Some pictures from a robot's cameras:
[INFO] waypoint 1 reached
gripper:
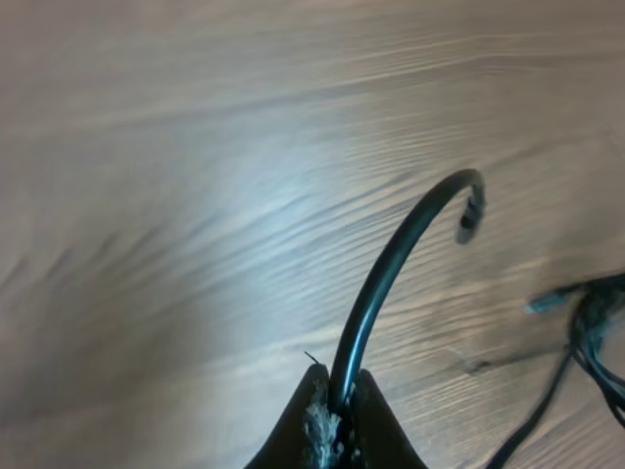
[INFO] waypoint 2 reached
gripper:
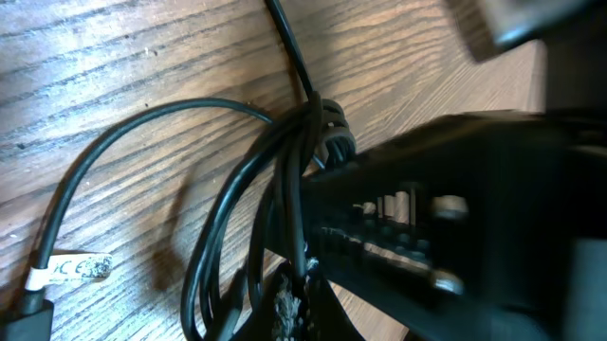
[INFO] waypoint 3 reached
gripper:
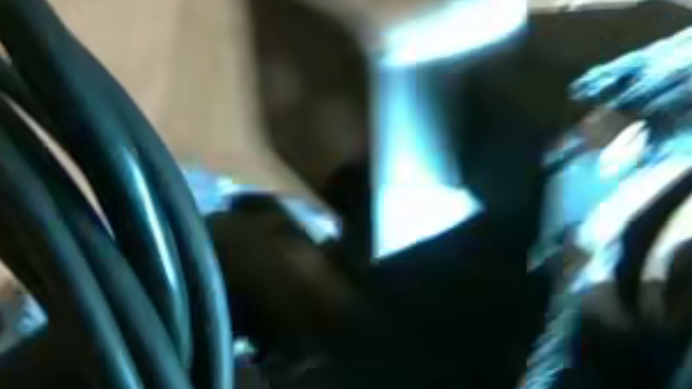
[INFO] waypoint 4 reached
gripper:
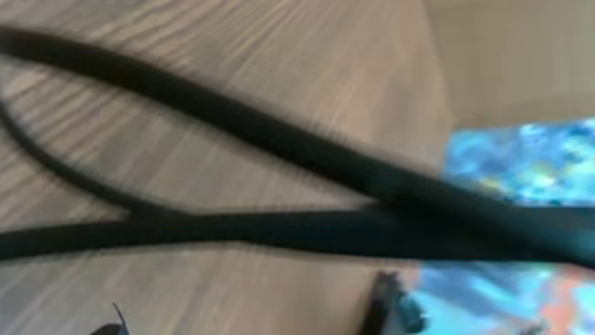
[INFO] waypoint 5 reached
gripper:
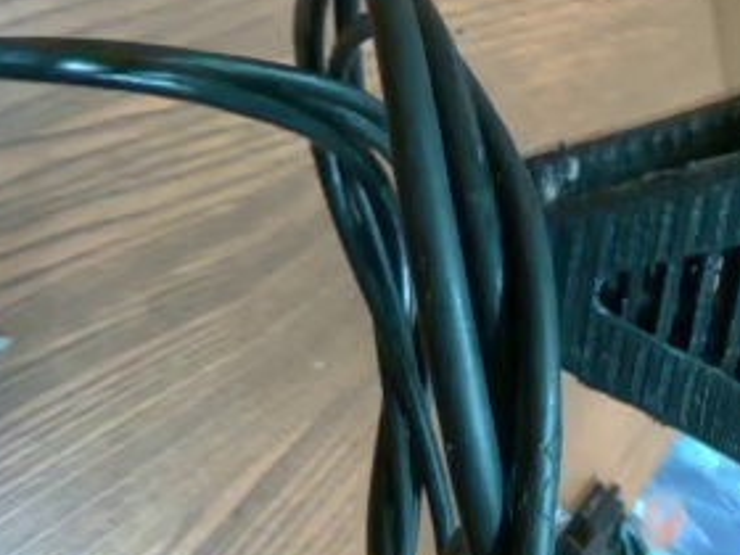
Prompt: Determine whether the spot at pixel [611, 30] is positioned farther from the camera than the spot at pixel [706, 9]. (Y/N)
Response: N

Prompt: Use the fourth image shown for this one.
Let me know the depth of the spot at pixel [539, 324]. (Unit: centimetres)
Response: 119.2 cm

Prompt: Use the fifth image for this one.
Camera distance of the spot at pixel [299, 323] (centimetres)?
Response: 41.7 cm

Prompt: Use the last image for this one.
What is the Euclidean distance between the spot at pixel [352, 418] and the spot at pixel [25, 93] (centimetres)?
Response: 21.3 cm

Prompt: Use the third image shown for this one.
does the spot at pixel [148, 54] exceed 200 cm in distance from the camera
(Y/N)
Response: N

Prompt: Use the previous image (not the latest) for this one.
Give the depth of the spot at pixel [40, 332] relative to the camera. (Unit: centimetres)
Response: 28.4 cm

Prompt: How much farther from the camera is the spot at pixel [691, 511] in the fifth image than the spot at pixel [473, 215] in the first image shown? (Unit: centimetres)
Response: 71.9 cm

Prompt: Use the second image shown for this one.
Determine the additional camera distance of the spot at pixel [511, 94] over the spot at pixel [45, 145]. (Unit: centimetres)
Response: 47.2 cm

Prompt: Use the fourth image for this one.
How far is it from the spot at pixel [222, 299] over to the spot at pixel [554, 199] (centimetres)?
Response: 78.0 cm

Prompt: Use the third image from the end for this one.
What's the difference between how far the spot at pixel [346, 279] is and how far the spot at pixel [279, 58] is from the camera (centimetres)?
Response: 3.3 cm

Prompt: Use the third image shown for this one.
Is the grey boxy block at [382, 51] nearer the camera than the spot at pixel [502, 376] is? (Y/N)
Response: Y

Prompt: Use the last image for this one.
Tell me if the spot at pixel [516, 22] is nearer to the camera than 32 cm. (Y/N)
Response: N

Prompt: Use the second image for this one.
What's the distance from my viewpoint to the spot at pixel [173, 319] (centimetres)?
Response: 13.2 cm

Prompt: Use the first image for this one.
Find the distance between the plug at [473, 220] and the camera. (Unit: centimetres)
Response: 43.5 cm

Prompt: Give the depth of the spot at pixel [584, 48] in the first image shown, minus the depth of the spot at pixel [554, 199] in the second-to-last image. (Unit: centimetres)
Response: -50.5 cm

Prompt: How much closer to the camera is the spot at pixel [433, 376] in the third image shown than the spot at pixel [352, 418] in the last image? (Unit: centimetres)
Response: 31.0 cm

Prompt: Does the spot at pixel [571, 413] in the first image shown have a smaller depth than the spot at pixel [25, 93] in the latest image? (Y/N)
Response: N

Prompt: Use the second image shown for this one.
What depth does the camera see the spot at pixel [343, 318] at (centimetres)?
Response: 6.2 cm

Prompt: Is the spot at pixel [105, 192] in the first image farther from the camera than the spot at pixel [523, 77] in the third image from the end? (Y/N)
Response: Y

